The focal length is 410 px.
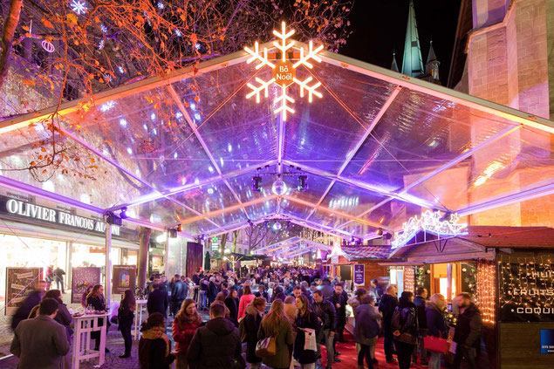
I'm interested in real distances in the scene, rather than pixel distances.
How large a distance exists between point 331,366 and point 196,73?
6038 mm

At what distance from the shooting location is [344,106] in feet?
27.9

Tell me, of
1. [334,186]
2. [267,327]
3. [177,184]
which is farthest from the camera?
[334,186]

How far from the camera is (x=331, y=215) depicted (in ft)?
68.2

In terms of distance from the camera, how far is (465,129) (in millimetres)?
8125

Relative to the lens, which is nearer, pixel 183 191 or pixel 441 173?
pixel 441 173

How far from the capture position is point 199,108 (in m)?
8.54

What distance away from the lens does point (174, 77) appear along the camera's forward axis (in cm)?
717

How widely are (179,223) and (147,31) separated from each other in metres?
10.6

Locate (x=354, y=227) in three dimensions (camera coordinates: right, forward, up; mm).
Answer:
(4150, 21844, -2285)

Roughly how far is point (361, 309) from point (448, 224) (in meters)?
2.60

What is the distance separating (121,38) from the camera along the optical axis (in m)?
21.5

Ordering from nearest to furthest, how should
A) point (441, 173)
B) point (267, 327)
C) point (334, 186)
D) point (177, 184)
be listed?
point (267, 327), point (441, 173), point (177, 184), point (334, 186)

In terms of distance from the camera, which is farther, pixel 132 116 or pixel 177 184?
pixel 177 184

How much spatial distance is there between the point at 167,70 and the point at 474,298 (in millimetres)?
7719

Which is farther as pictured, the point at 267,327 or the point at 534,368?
the point at 534,368

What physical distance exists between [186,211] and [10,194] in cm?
628

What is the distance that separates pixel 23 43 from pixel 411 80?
1373cm

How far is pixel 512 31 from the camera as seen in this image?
564 inches

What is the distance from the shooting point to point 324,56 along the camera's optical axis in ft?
22.8

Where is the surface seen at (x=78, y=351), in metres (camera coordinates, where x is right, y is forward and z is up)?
(-3.74, 7.71, -3.16)

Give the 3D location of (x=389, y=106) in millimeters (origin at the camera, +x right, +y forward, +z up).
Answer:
(2236, 8117, 1542)

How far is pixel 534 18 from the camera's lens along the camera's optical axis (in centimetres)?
1361
